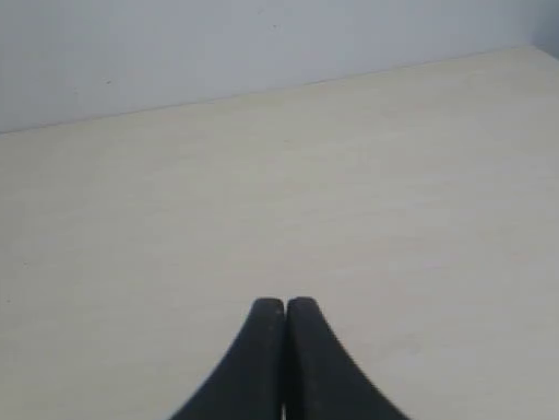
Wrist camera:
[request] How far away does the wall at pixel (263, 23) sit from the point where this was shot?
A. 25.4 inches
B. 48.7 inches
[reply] A.
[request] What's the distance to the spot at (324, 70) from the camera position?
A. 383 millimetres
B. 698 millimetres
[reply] B.
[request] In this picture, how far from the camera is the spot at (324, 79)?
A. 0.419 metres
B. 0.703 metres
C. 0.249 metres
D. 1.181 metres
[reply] B.
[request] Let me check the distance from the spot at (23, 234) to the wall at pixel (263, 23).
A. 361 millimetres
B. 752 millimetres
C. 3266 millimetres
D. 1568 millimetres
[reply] A.
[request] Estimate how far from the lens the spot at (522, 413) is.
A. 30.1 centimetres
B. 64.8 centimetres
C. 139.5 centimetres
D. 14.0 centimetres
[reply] A.
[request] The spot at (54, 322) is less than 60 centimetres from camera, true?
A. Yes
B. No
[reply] A.
